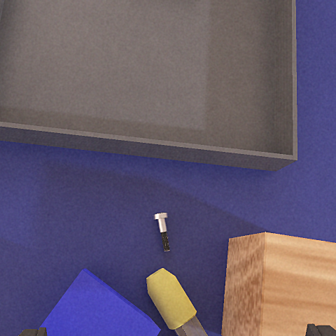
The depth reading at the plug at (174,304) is 17.7cm.
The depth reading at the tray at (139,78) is 21.2cm.
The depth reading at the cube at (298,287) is 15.5cm.
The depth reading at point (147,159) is 20.5cm.
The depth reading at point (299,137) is 22.3cm.
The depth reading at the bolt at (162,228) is 19.2cm.
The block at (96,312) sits 14.8cm from the camera.
